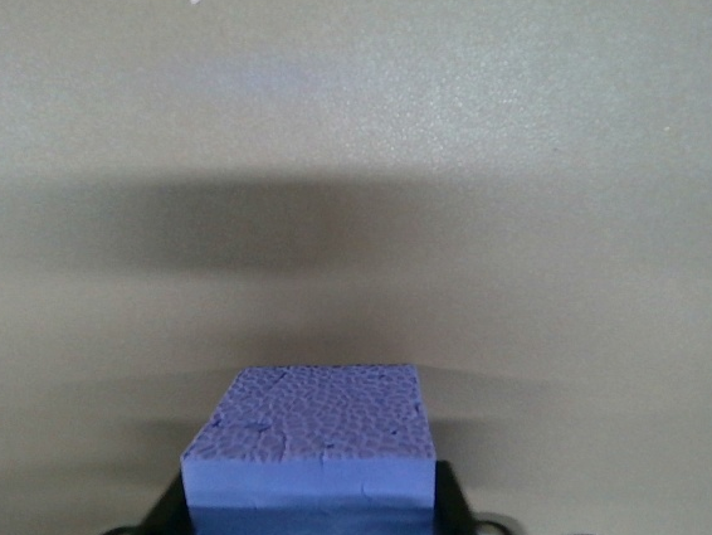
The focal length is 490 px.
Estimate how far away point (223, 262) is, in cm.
15.9
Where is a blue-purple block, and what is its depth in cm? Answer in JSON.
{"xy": [310, 467], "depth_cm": 11.3}
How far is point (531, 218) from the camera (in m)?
0.150
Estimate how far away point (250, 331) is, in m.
0.165
